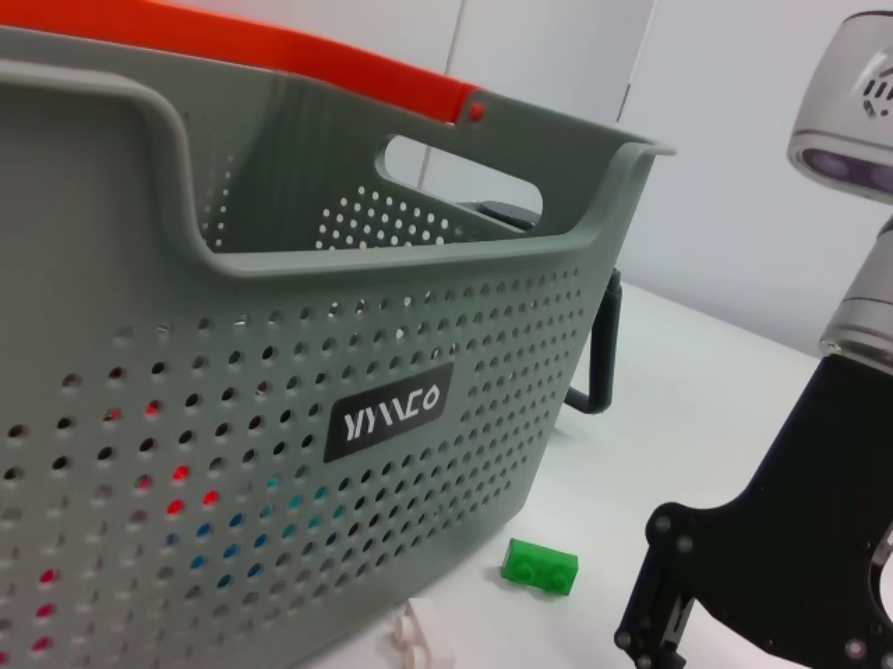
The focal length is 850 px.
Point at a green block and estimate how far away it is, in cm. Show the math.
Position in the image: (535, 565)
Endpoints: (505, 557), (573, 577)
Span in the image = √((573 - 505)² + (577 - 557)²) = 71 px
Real span ≈ 3.1 cm
Depth = focal length · real span / span in the image = 850 · 3.1 / 71 = 37.1 cm
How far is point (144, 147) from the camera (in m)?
0.16
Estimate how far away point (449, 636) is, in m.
0.34
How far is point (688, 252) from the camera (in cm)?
95.8
